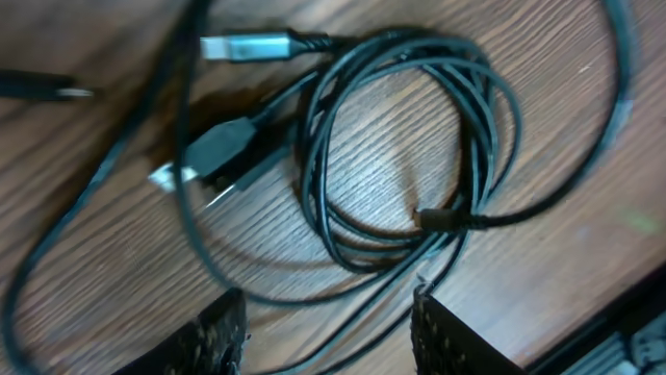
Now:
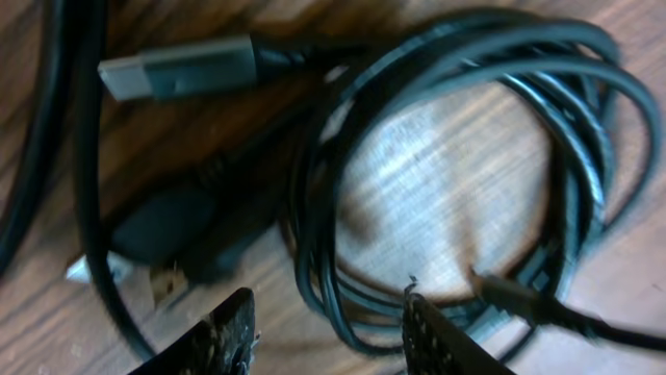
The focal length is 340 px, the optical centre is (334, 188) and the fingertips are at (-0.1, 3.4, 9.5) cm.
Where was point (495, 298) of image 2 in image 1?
[428, 224]
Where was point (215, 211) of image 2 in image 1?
[253, 137]
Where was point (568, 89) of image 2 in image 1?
[463, 77]
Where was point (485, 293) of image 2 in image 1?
[423, 224]
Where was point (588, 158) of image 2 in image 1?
[481, 126]
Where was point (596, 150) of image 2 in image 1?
[485, 121]
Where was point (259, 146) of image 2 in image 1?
[283, 99]
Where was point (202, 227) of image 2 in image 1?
[244, 148]
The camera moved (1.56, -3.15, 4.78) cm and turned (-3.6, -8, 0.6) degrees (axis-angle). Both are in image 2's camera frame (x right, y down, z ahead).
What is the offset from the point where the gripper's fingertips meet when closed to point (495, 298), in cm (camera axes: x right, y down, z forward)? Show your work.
Match in image 1: (428, 224)
Lens distortion: small
Corrected for the turn = (428, 224) rotated by (3.6, 8, -0.6) degrees = (481, 202)
Disparity in y = 202 − 298 = -96 px
Pixels from centre = 202 − 188 = 14 px
Depth = (focal length × move down − pixels from centre × move ahead) / disparity = (340 × (-3.15) − 14 × 4.78) / (-96) = (-1071 − 66.92) / (-96) = -1137.92 / (-96) = 11.9 cm
Right of the camera = (x − centre x) × depth / focal length = (495 − 334) × 11.9 / 340 = 5.6 cm
Down from the camera = (y − centre y) × depth / focal length = (298 − 188) × 11.9 / 340 = 3.9 cm
From the fingertips = (right, down, depth) − fingertips = (5.6, 3.9, 11.9) − (-0.1, 3.4, 9.5) = (5.7, 0.5, 2.4) cm
Between the fingers? no
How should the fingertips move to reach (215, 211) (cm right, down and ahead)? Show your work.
Match in image 1: (253, 137)
Lens distortion: small
Corrected for the turn = (253, 137) rotated by (3.6, 8, -0.6) degrees = (301, 117)
Disparity in y = 117 − 211 = -94 px
Pixels from centre = 117 − 188 = -71 px
Depth = (focal length × move down − pixels from centre × move ahead) / disparity = (340 × (-3.15) − (-71) × 4.78) / (-94) = (-1071 − (-339.38)) / (-94) = -731.62 / (-94) = 7.8 cm
Right of the camera = (x − centre x) × depth / focal length = (215 − 334) × 7.8 / 340 = -2.7 cm
Down from the camera = (y − centre y) × depth / focal length = (211 − 188) × 7.8 / 340 = 0.5 cm
From the fingertips = (right, down, depth) − fingertips = (-2.7, 0.5, 7.8) − (-0.1, 3.4, 9.5) = (-2.6, -2.9, -1.7) cm
Between the fingers? no
